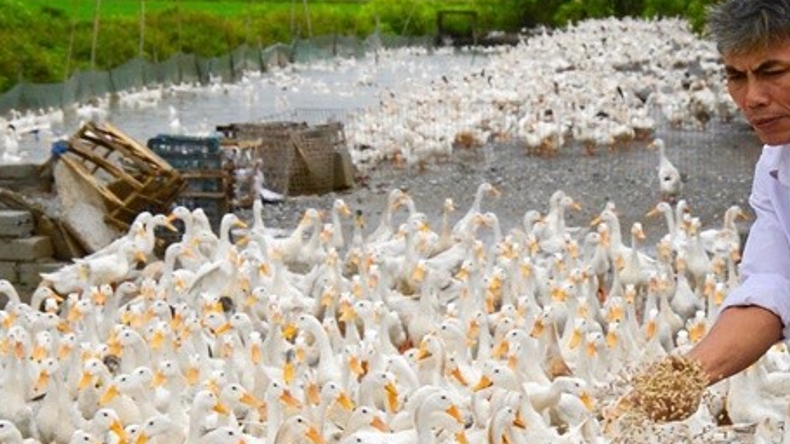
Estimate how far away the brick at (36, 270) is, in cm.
972.7
